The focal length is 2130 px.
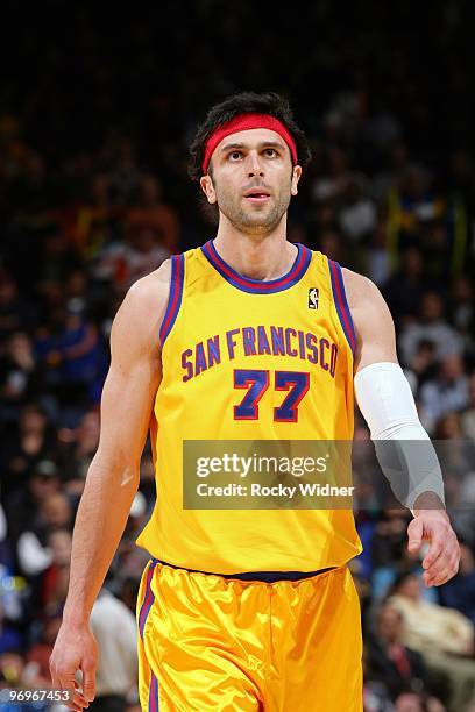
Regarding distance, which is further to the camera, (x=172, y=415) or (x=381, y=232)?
(x=381, y=232)

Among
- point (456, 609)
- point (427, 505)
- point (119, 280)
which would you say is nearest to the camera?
point (427, 505)

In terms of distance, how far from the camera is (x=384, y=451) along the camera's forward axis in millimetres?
6290

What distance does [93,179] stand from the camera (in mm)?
21017

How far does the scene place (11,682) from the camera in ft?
37.4

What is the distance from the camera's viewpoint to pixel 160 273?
21.7ft

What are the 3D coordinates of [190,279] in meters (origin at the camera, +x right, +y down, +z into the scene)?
(-0.15, -0.24, 6.59)

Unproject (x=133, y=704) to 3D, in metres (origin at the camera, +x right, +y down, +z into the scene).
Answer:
(-0.53, 1.77, 10.78)

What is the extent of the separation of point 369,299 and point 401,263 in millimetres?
13337

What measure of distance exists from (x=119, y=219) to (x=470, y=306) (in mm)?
3439

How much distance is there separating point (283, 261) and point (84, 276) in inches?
479

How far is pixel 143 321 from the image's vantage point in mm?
6389

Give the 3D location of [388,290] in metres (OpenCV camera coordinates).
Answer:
(1.35, -0.59, 19.08)

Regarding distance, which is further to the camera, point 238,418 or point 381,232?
point 381,232

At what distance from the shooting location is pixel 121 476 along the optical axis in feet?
21.2

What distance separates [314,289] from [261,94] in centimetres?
66

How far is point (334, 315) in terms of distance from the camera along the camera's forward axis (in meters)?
6.49

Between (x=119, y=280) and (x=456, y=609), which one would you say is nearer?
(x=456, y=609)

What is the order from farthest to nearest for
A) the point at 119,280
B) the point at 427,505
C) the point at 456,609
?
the point at 119,280, the point at 456,609, the point at 427,505

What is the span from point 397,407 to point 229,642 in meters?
0.85

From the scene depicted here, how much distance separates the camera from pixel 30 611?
13044mm

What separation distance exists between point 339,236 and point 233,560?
13509mm

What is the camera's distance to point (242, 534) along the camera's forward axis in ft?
20.2
